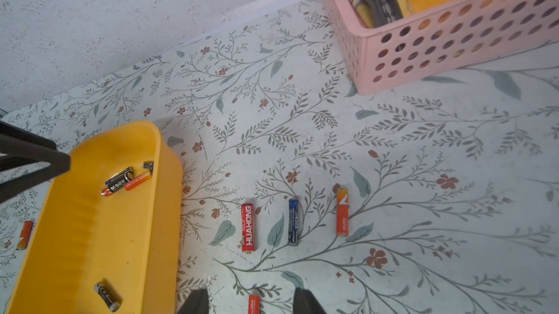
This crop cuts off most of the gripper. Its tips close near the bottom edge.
Where does the orange battery at (342, 192) sit, left or right, with respect to the gripper?
Right.
Robot, is the red battery at (247, 208) under 0.09 metres from your finger tips?
No.
